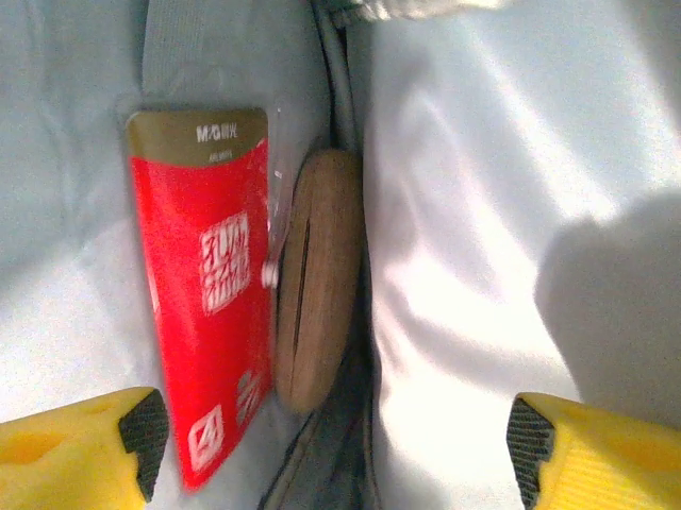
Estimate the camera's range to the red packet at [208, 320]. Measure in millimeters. About 177 mm from the camera.
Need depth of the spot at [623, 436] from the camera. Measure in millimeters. Around 70 mm.
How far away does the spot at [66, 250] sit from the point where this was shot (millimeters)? It's 125 mm away.
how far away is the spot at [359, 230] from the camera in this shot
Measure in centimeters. Somewhere near 24.4 cm.
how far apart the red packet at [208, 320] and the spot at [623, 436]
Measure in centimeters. approx 14.8 cm
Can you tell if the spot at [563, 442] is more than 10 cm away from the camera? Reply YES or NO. NO
